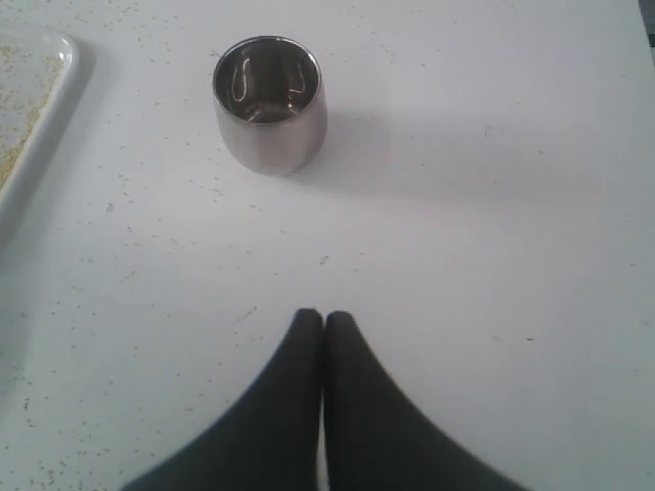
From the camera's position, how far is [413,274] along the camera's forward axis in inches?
13.35

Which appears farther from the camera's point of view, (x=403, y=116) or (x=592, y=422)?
(x=403, y=116)

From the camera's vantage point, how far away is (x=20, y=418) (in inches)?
12.10

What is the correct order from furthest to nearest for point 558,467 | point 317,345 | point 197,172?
point 197,172 > point 558,467 > point 317,345

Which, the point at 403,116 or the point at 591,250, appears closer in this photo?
the point at 591,250

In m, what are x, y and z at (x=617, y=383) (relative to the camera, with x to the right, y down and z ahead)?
(0.177, 0.096, 0.310)

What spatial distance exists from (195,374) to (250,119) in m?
0.18

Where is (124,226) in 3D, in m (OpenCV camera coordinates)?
(-0.142, 0.001, 0.357)

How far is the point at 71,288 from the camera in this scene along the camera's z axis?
1.113 ft

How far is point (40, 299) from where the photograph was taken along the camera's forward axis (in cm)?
33.7

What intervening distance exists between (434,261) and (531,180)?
9.7 centimetres

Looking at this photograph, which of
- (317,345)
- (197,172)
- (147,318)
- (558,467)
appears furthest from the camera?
(197,172)

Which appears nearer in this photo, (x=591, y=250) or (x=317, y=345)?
(x=317, y=345)

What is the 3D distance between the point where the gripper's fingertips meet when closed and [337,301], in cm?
21.3

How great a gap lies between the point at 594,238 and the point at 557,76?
0.456 ft

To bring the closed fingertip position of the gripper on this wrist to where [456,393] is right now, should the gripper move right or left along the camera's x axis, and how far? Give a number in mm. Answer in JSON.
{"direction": "right", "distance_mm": 80}

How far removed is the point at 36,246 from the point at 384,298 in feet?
0.79

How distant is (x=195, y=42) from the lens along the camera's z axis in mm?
423

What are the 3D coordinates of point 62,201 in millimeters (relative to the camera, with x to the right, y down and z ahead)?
(-190, -18, 366)

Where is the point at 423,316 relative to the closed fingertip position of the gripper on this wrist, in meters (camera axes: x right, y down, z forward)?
(0.063, 0.027, 0.208)

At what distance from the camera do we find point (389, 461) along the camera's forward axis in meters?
0.06

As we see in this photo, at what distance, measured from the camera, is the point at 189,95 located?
40.2 centimetres

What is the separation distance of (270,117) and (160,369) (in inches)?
7.55

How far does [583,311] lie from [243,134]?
245mm

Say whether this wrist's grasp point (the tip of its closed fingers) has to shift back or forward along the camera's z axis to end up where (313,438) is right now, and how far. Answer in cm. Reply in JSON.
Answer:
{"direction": "back", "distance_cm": 4.8}

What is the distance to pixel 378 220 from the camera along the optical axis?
35.6 cm

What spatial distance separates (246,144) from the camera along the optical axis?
0.32m
